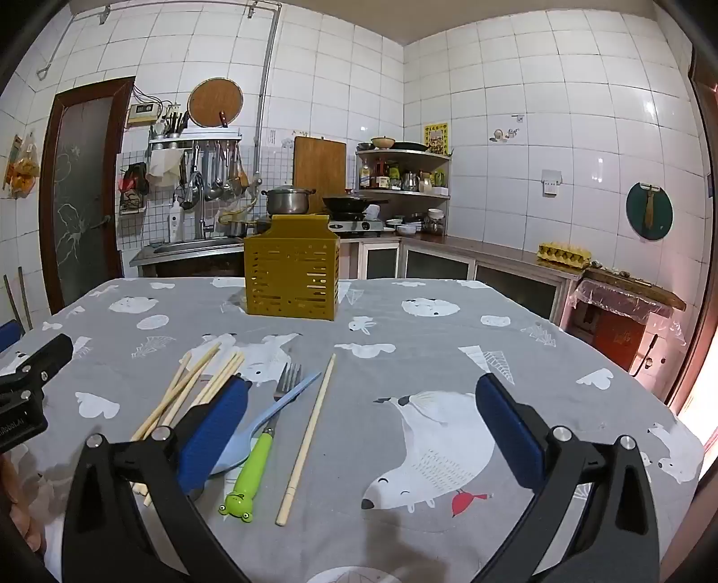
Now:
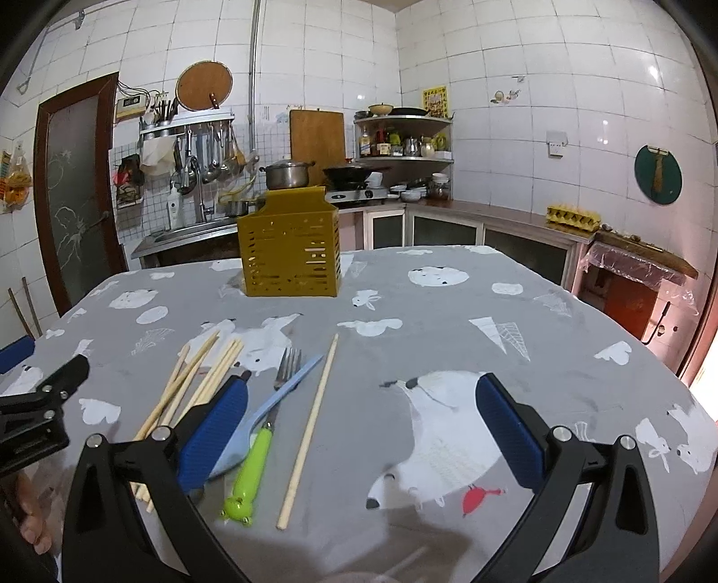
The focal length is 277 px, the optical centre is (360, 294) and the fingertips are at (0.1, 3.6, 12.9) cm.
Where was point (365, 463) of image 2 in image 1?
[361, 468]
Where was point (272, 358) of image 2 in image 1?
[272, 372]
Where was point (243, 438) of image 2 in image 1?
[244, 440]
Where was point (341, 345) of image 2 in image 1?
[338, 364]
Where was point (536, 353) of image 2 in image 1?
[521, 378]
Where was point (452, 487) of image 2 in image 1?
[441, 491]
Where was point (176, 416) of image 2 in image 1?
[176, 417]
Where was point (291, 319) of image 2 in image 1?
[290, 338]
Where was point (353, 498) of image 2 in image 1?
[349, 498]
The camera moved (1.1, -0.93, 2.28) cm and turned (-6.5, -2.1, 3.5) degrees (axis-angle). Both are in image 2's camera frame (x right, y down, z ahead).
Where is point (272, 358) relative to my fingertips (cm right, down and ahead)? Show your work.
Match in image 1: (272, 372)
Lens distortion: small
With the camera's turn undone = (272, 372) rotated by (6.5, 2.1, -3.5) degrees = (289, 343)
Parallax in x = 289 - 272 = 17 px
Pixels from centre = 289 - 360 = -71 px
Depth = (focal length · move right - pixels from centre · move ahead) / parallax = (277 · 1.1 - (-71) · 2.28) / 17 = (304.7 - (-161.88)) / 17 = 466.58 / 17 = 27.4 cm
Right of the camera ≈ -9.2 cm
Down from the camera ≈ 6.8 cm
Offset = (right, down, depth) - fingertips = (-9.2, 6.8, 27.4) - (0.1, 3.6, 12.9) = (-9.3, 3.2, 14.5) cm
If I closed now, would that point be between the fingertips? no
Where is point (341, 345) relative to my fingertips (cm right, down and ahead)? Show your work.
Match in image 1: (338, 364)
Lens distortion: too large to triangulate
Estimated depth ≈ 30.1 cm
Right of the camera = (x - centre x) · depth / focal length = (341 - 360) · 30.1 / 277 = -2.1 cm
Down from the camera = (y - centre y) · depth / focal length = (345 - 294) · 30.1 / 277 = 5.5 cm
Offset = (right, down, depth) - fingertips = (-2.1, 5.5, 30.1) - (0.1, 3.6, 12.9) = (-2.2, 1.9, 17.2) cm
If I closed now, would that point be between the fingertips? no
